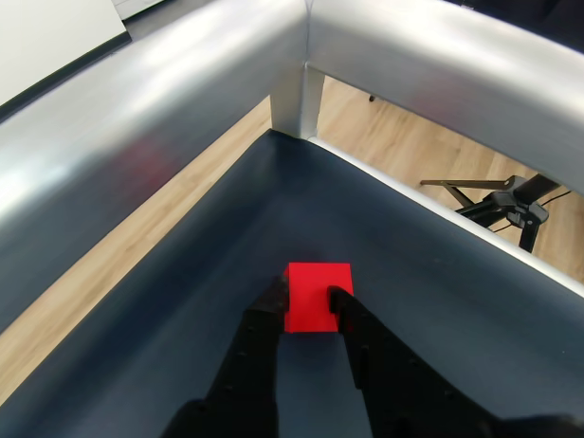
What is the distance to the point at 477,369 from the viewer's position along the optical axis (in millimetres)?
119

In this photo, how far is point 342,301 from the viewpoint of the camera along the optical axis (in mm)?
105

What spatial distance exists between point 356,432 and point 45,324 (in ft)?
3.84

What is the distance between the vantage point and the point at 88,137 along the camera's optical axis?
6.1 cm

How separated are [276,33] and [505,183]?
0.55 metres

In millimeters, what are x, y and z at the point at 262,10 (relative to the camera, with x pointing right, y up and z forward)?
(-11, 78, 87)

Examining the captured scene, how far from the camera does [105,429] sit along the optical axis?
10.3 cm

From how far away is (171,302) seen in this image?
126mm

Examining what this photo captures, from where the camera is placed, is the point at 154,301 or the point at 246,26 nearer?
the point at 246,26

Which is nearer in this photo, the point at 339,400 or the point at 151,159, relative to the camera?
the point at 151,159

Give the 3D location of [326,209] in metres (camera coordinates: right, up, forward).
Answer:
(0.022, 0.005, 0.152)

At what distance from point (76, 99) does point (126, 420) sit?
135 millimetres

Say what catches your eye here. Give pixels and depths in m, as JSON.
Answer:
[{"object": "red cube", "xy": [319, 294], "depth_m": 0.115}, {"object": "wooden floor", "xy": [407, 145], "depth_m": 1.116}]

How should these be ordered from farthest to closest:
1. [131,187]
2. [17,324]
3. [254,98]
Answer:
[17,324], [254,98], [131,187]

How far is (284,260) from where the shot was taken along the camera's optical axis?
0.452 feet

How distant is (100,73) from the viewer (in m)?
0.06

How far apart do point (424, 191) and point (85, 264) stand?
1414mm

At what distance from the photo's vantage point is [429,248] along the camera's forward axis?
14.4 centimetres
